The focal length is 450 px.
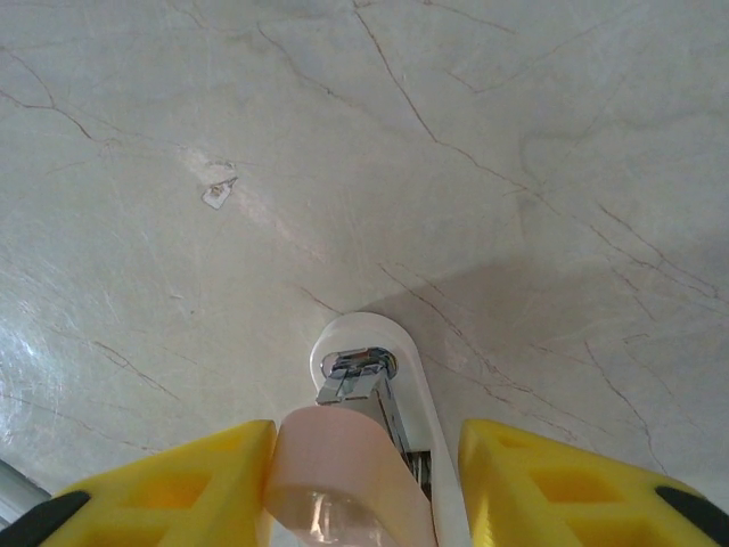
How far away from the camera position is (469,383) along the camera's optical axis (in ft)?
0.376

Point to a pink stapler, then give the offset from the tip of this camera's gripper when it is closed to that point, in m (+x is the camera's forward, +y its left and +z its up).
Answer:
(359, 456), offset (-0.013, 0.001, 0.003)

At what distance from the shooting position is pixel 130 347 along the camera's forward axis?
0.140 metres

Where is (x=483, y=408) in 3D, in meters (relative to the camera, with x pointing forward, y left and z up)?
(0.117, -0.032, -0.035)

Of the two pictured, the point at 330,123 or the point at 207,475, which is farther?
the point at 330,123

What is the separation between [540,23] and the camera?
0.082 m

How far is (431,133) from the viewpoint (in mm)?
94

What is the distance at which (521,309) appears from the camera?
0.104 meters

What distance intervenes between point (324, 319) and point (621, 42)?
0.087 metres

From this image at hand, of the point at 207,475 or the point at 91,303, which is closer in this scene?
the point at 207,475

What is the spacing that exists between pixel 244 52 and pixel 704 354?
120 millimetres

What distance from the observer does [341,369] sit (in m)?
0.106

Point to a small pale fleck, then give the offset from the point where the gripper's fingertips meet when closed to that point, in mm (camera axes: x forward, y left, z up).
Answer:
(219, 194), offset (19, 36, 55)

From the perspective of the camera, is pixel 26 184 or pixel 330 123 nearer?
pixel 330 123

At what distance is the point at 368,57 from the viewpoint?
0.299 ft

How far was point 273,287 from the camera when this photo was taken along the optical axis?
0.388ft

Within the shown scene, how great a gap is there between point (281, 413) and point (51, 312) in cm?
8.2

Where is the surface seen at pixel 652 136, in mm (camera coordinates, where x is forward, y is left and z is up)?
(84, -55, 26)

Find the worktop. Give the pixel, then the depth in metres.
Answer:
[513,137], 0.090 metres
